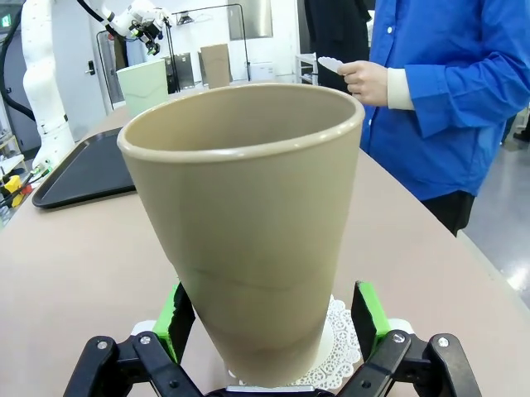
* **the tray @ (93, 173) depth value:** 18.4 inches
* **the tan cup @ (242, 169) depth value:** 2.7 inches
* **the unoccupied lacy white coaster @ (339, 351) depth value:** 7.2 inches
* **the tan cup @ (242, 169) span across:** 2.6 inches
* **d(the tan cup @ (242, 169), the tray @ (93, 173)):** 19.8 inches
